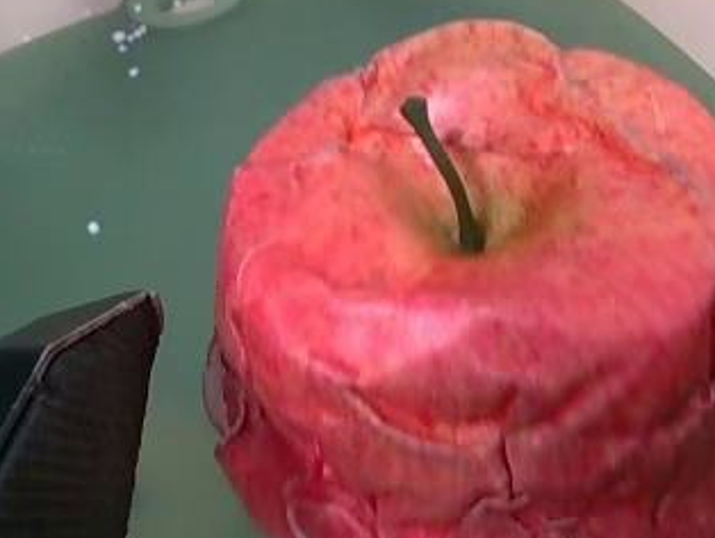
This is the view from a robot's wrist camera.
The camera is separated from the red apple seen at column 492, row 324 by 9 cm.
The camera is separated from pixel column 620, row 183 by 9 cm.
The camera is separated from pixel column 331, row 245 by 10 cm.
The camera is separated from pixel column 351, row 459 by 9 cm.
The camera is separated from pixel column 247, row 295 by 10 cm.
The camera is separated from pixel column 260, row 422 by 10 cm.
